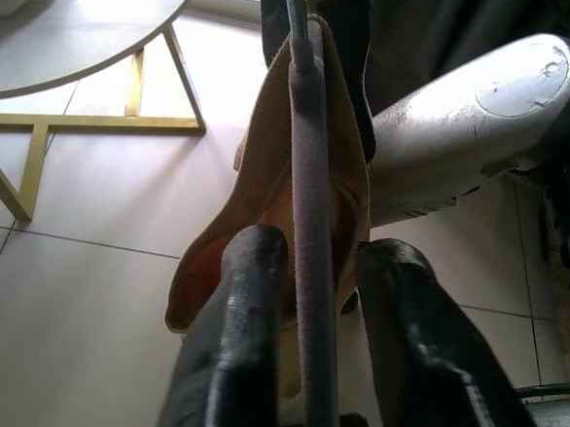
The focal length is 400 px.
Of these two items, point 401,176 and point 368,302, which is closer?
point 368,302

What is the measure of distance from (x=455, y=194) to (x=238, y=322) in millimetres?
248

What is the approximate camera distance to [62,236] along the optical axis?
776 millimetres

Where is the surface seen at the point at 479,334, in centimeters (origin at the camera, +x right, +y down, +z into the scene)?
(3.4, 2.1, 6.8)

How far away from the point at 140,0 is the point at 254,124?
420mm

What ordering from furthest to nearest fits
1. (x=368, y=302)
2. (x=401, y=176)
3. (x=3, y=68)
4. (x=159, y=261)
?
1. (x=159, y=261)
2. (x=3, y=68)
3. (x=401, y=176)
4. (x=368, y=302)

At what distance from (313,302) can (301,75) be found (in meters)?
0.05

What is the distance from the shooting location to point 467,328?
6.8 centimetres

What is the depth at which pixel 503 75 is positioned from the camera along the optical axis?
223mm

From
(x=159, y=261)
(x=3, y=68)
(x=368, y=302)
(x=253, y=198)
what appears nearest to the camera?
(x=368, y=302)

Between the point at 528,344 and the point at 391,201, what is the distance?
0.75 m

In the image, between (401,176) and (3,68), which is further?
(3,68)

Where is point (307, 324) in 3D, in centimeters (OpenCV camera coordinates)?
(0.5, 2.5, 8.8)

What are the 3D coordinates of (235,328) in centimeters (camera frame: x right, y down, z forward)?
(-0.8, 1.9, 6.3)

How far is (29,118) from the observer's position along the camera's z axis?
2.798 feet

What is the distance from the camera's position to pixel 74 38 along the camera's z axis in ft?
1.35

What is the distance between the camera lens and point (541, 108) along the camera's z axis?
0.686 feet

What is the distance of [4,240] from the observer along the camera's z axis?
75.4 centimetres

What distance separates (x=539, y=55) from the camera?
0.21 meters

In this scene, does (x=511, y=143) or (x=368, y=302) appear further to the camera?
(x=511, y=143)

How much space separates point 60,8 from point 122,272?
0.50 metres

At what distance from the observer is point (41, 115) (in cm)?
85.7

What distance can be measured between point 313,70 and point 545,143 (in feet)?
0.61
